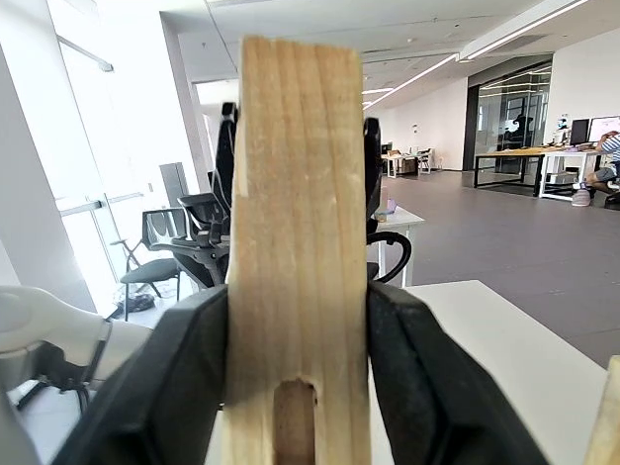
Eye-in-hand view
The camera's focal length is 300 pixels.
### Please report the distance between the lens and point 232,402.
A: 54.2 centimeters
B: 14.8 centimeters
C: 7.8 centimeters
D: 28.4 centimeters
C

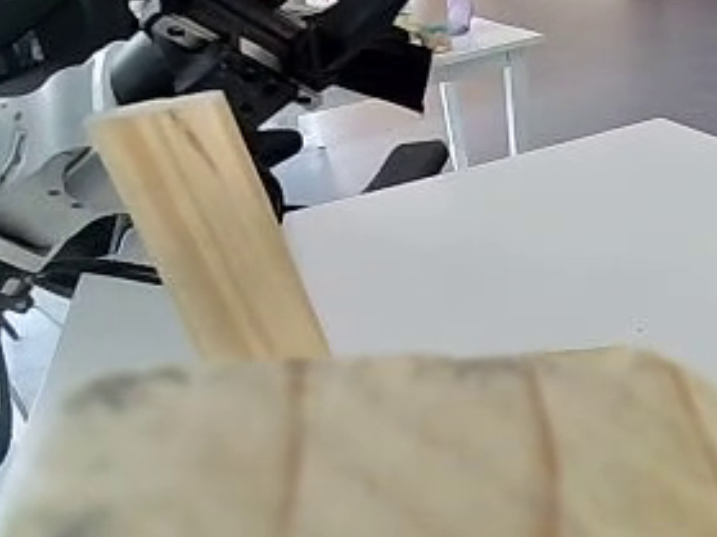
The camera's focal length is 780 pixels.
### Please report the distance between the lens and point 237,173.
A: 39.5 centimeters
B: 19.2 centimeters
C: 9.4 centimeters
B

